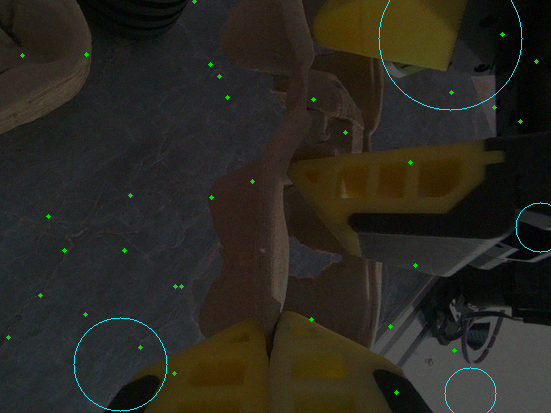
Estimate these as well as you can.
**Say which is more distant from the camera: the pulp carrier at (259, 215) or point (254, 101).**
Point (254, 101) is further.

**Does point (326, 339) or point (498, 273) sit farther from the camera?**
That would be point (498, 273).

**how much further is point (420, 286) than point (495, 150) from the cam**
Around 35.4 cm, I think.

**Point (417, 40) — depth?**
Close to 13.6 cm.

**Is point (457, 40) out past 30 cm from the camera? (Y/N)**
N

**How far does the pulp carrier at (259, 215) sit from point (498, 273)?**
Just about 44.9 cm.

